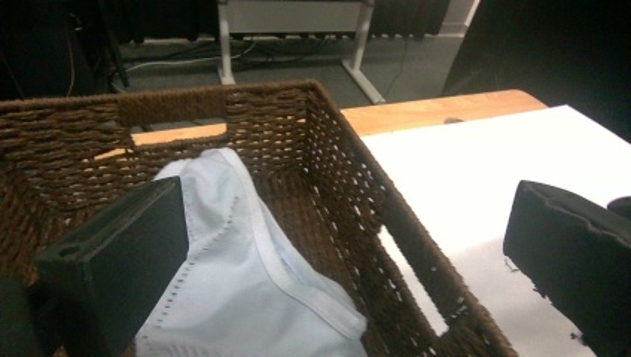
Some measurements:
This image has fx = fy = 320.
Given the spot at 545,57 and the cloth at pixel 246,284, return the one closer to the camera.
The cloth at pixel 246,284.
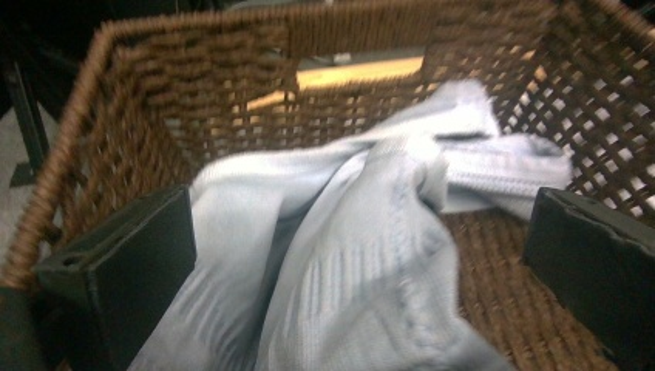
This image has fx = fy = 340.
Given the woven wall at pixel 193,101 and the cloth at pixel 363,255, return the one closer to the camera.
The cloth.
